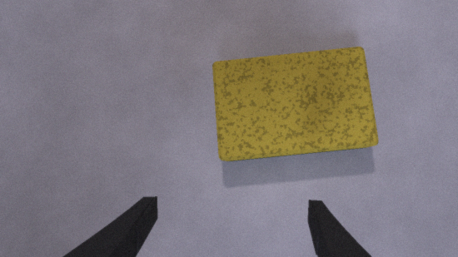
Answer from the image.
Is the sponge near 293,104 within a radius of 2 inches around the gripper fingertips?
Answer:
No.
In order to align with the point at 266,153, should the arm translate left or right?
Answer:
Right.
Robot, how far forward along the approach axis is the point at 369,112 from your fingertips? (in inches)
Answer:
~2.3 inches.
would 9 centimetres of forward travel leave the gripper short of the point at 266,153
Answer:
No.
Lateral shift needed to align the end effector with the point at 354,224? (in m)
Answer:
Right: 0.068 metres.
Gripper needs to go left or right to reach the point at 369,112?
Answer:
Right.
